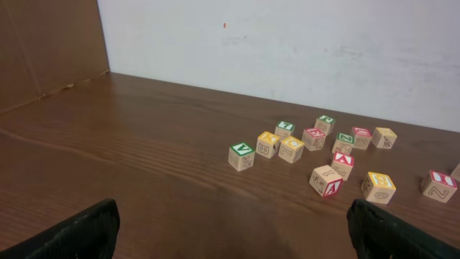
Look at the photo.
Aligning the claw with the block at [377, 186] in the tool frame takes 20.0 centimetres to the right and 13.7 centimetres down.
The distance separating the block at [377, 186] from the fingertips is 30.1 centimetres.
